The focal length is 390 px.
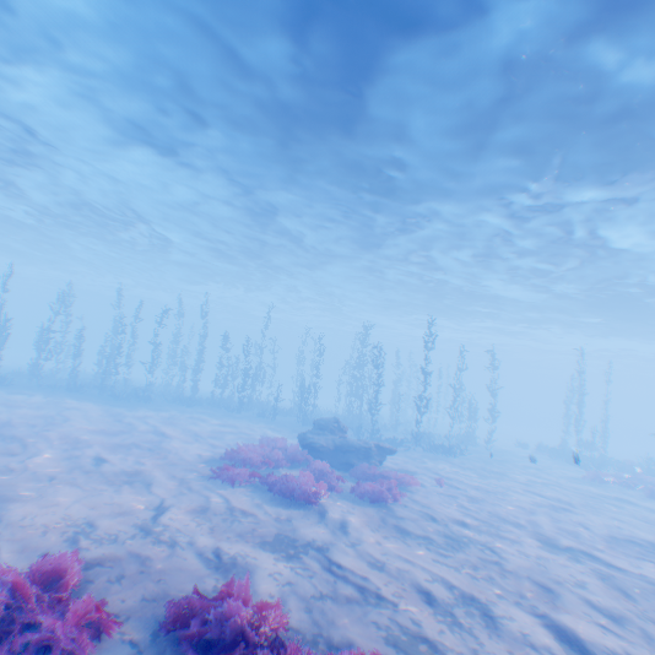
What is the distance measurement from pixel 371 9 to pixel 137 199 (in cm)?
1930

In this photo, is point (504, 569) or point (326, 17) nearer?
point (504, 569)

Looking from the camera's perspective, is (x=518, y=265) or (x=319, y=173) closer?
(x=319, y=173)

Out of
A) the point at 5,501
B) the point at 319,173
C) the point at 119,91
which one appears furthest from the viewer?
the point at 319,173

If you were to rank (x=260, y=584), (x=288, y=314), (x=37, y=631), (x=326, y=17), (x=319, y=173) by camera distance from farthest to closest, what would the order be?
(x=288, y=314), (x=319, y=173), (x=326, y=17), (x=260, y=584), (x=37, y=631)

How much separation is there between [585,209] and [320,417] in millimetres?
15209

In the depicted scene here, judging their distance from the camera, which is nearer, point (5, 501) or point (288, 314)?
point (5, 501)

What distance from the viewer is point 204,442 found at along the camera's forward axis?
651 inches

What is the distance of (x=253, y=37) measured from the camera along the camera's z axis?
36.7 feet

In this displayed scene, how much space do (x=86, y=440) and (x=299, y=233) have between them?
58.3ft

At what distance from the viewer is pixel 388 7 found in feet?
32.4

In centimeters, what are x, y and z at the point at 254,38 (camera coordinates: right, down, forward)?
(-211, -822, 1122)

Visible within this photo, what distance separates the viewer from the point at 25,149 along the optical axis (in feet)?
64.1

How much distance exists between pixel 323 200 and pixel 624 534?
18.4 m

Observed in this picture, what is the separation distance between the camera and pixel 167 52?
1208cm

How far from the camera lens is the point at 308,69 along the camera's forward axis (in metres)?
12.1

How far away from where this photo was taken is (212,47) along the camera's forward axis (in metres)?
11.7

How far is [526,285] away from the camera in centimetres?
3078

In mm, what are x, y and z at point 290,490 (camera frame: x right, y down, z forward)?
(-1098, 4657, 11120)

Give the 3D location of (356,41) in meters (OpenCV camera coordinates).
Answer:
(0.76, -7.83, 10.91)

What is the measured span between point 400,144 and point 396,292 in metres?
24.4

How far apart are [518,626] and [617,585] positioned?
407 centimetres

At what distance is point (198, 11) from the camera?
10556 millimetres
